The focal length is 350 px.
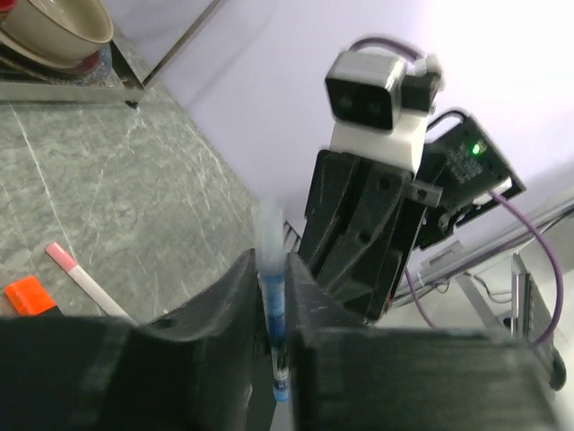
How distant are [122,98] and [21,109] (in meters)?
0.180

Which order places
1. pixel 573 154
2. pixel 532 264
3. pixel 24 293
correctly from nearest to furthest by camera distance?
pixel 24 293, pixel 573 154, pixel 532 264

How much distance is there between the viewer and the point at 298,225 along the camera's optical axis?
2.825 ft

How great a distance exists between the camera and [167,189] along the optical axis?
0.550 meters

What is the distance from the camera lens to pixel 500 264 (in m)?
0.776

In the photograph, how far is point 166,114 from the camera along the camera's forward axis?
68.5 cm

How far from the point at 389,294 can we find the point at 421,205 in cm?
6.3

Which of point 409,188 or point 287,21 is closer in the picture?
point 409,188

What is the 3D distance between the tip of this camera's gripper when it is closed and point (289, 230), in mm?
702

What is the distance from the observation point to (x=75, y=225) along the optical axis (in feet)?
1.243

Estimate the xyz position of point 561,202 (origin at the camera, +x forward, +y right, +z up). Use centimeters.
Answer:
(71.6, 57.0, 3.2)

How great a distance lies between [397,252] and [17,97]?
1.451 feet

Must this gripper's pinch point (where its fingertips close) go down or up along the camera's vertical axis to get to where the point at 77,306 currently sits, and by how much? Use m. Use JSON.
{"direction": "down", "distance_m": 0.066}

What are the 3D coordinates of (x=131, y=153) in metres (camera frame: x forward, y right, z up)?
(0.528, -0.233, 0.098)

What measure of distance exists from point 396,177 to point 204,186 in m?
0.502

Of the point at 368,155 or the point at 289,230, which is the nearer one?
the point at 368,155

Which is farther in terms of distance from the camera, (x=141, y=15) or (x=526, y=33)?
(x=141, y=15)

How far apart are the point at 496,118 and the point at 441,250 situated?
12.39 inches

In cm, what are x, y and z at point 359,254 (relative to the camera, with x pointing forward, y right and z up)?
(19.6, 4.1, -2.0)

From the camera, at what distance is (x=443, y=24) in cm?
66.5

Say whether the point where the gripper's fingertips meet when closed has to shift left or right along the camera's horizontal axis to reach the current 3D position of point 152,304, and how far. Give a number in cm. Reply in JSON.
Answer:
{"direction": "left", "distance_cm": 14.7}

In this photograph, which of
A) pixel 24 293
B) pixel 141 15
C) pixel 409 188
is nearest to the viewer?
pixel 409 188

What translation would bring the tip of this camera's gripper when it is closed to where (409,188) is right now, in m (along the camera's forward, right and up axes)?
(0.057, 0.078, 0.035)

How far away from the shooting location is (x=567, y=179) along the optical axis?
2.343 feet

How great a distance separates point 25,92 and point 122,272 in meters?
0.233

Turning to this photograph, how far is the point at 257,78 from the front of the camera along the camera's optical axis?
763mm

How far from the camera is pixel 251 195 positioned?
2.610ft
